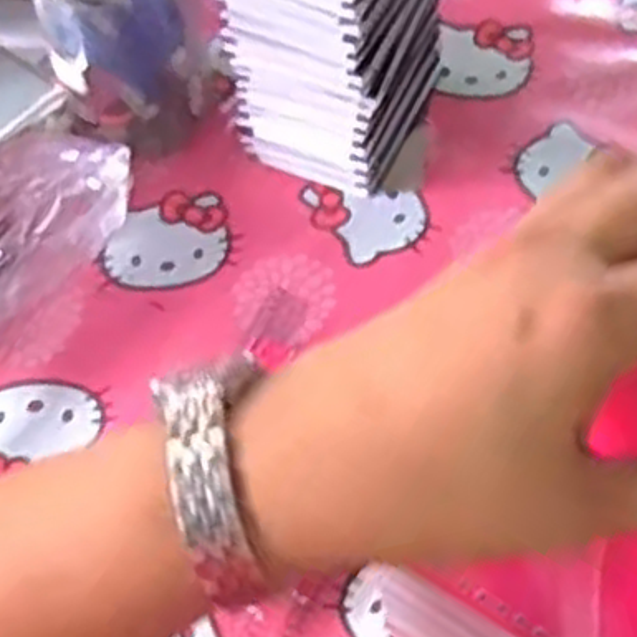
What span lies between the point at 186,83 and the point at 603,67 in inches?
11.49

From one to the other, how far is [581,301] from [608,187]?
3.9 cm

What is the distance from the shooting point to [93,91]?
72.3 centimetres

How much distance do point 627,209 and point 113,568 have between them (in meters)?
0.15

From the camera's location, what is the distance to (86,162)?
705mm

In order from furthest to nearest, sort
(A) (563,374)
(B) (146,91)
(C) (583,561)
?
(B) (146,91) > (C) (583,561) > (A) (563,374)

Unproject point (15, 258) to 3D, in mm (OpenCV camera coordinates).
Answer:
(-175, -34, 663)

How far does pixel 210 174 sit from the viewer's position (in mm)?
754

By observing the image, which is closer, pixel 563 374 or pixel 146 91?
pixel 563 374

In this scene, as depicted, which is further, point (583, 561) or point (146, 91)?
point (146, 91)

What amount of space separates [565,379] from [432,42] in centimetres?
57.9

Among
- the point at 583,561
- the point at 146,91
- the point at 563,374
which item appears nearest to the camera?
the point at 563,374

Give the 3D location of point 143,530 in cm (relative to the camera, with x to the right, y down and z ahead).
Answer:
(-4.1, 5.0, 26.3)

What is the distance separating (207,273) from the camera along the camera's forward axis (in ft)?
2.37

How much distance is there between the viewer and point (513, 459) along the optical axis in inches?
9.78

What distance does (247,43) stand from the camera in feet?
2.24

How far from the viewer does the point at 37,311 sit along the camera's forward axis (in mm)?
689

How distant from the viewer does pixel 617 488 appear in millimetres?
259

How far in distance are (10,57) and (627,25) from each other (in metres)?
0.44

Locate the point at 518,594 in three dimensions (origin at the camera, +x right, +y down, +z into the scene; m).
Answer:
(0.059, 0.081, 0.325)

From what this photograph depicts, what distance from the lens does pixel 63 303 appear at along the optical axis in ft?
2.30
